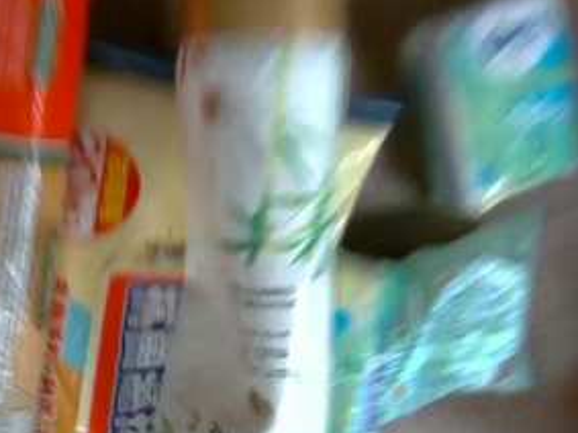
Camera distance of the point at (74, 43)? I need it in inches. I'd estimate 7.3 inches.
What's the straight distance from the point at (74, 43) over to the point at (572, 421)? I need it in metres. About 0.309 metres apart.
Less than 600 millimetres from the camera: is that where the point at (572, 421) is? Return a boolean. True
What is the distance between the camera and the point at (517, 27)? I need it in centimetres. 26.1 centimetres or so.
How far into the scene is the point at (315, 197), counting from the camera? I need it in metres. It's roughly 0.188 metres from the lens.
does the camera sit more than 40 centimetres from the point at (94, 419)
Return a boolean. False
